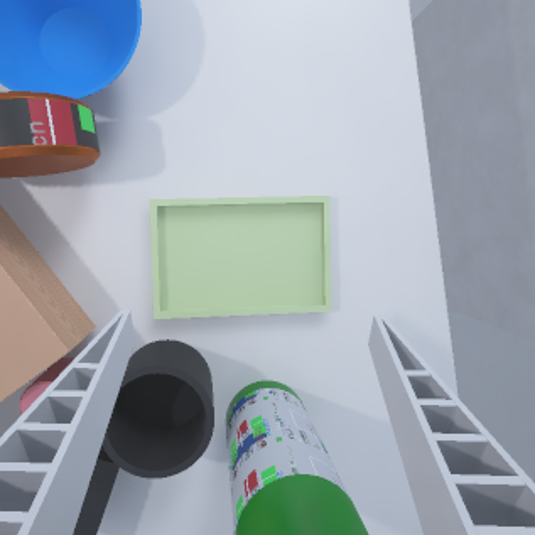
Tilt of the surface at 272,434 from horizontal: 90 deg
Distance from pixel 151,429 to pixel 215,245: 14 centimetres
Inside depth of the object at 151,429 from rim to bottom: 5 centimetres
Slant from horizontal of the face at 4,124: 9 deg
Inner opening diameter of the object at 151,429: 6 centimetres
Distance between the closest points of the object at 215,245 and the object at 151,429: 2 centimetres
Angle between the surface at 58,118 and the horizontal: 46 deg
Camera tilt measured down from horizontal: 80 deg
